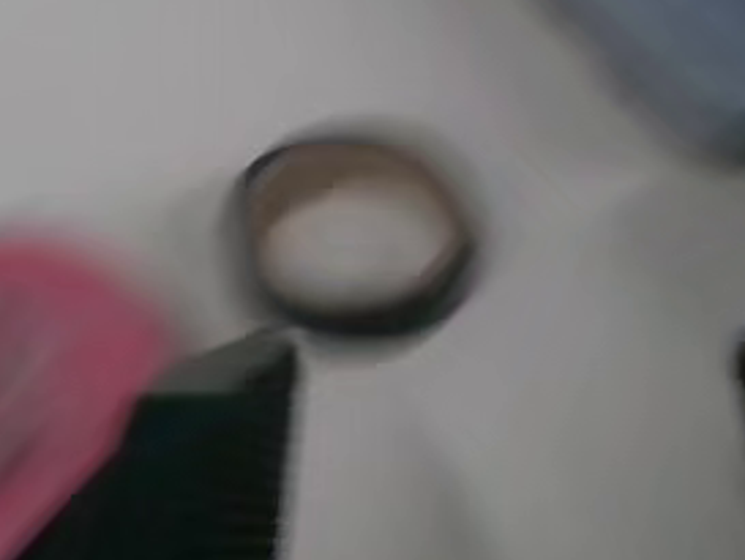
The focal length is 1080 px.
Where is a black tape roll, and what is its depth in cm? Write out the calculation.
Location: (307, 168)
Edges: (236, 236), (476, 236)
Span in the image = 476 − 236 = 240 px
True span ≈ 4.3 cm
Depth = focal length × true span / span in the image = 1080 × 4.3 / 240 = 19.4 cm
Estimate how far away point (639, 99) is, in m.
0.22
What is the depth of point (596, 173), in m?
0.21
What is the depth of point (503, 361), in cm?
17.9
